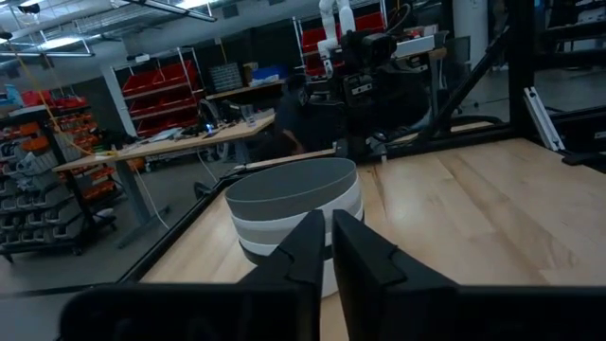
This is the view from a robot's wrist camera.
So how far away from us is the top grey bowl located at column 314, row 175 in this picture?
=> 41.4 centimeters
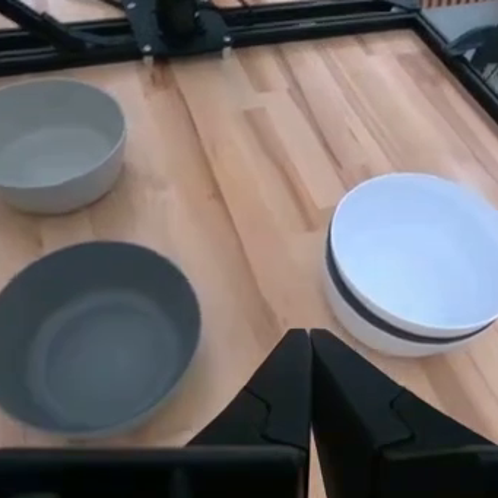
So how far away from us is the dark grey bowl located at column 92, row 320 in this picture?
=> 41.3 centimeters
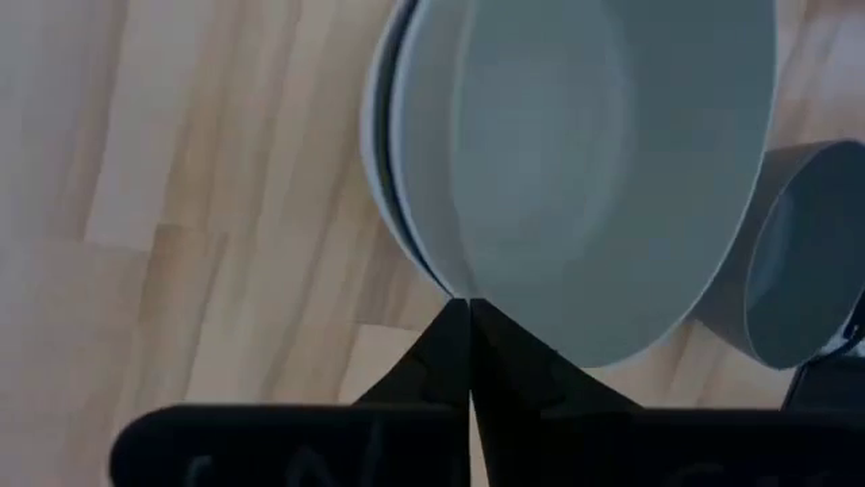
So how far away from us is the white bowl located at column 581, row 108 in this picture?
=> 20.4 centimeters
